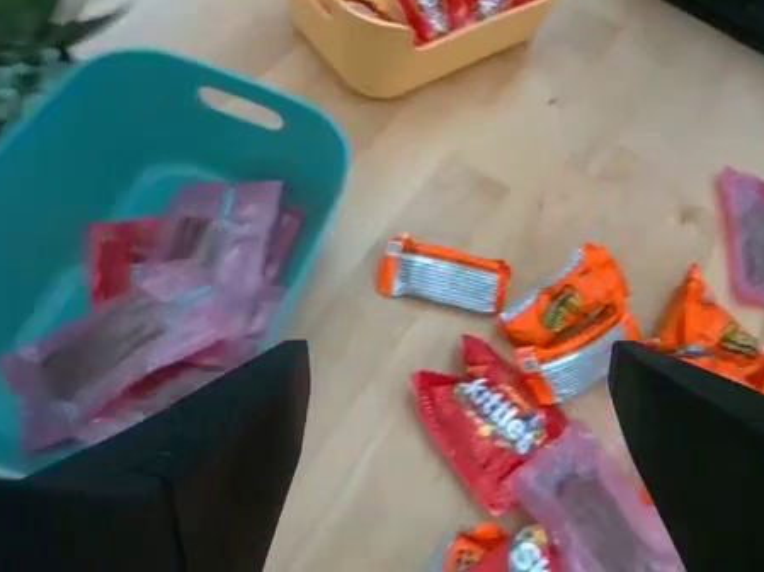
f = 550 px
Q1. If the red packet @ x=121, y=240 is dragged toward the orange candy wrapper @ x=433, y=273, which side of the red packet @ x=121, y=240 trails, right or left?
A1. left

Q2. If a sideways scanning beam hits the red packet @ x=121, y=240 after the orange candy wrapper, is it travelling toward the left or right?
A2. left

